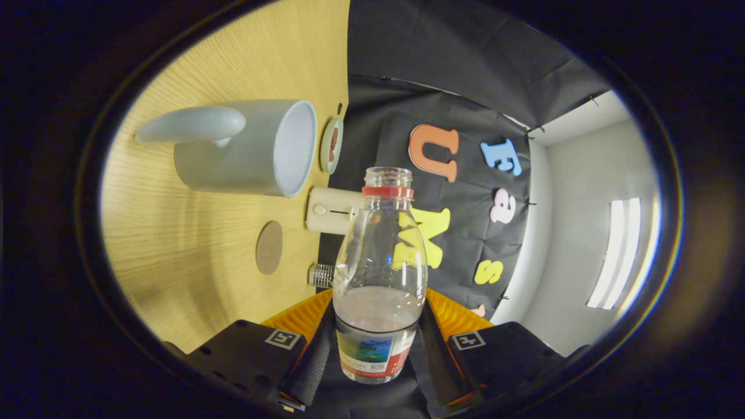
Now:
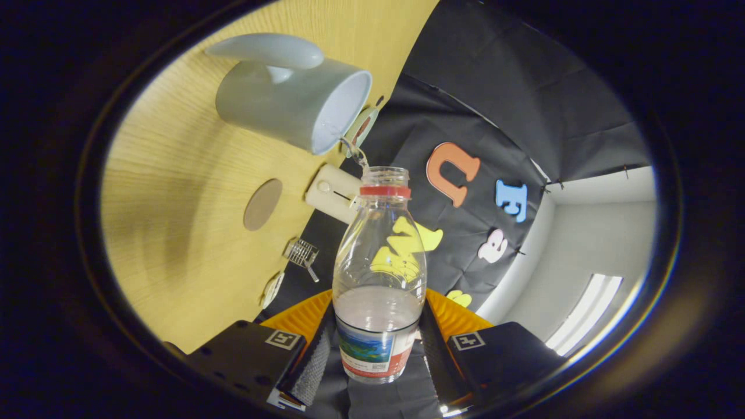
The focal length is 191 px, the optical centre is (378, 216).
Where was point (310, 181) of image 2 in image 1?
[305, 209]
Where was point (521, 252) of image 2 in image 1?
[532, 203]
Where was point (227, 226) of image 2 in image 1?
[247, 279]
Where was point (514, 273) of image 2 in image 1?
[533, 225]
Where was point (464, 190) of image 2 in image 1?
[453, 163]
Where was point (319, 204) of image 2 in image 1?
[321, 227]
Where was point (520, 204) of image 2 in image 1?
[511, 158]
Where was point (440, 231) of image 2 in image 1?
[446, 210]
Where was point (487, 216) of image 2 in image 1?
[484, 180]
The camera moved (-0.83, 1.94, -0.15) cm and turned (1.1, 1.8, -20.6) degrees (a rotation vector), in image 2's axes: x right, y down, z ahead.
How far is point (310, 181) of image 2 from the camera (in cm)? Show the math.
Same point in image 1: (305, 209)
Lens distortion: small
With the camera's turn undone = (305, 209) rotated by (-1.1, -1.8, 20.6) degrees = (305, 186)
Shift in x = 305 - 310 = -5 px, too small to triangulate
Depth: about 47.6 cm
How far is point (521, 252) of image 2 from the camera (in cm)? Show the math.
Same point in image 1: (532, 203)
Lens distortion: too large to triangulate
Depth: about 115.6 cm
